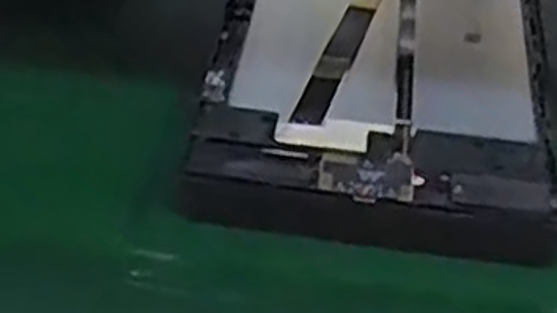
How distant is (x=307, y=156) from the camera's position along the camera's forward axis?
0.40 meters

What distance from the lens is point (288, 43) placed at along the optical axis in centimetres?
45.5

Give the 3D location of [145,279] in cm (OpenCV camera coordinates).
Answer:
(-5.0, 4.7, 36.3)

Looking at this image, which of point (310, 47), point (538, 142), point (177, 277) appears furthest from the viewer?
point (310, 47)

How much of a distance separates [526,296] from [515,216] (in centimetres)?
3.1

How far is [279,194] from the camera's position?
380 millimetres

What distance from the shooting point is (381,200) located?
1.241ft

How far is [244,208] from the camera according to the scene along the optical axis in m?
0.38

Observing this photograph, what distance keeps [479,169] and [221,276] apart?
0.11 m

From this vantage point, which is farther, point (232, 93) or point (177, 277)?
point (232, 93)

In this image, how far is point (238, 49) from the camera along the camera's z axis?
0.45 m

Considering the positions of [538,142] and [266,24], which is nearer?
[538,142]

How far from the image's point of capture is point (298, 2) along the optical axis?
0.48 m

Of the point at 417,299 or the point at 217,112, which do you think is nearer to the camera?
the point at 417,299

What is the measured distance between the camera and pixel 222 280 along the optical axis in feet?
1.20

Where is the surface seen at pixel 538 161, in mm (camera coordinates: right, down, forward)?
(105, 2, 398)

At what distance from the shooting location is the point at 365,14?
47.4 centimetres

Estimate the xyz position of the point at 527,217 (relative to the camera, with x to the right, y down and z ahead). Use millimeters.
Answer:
(96, 24, 380)

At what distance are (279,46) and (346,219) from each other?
0.11m

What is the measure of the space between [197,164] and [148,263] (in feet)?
0.15

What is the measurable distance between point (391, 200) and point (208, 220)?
0.237 ft

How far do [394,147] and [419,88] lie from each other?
0.135 feet

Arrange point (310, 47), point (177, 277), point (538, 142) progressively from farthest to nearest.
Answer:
point (310, 47) > point (538, 142) > point (177, 277)
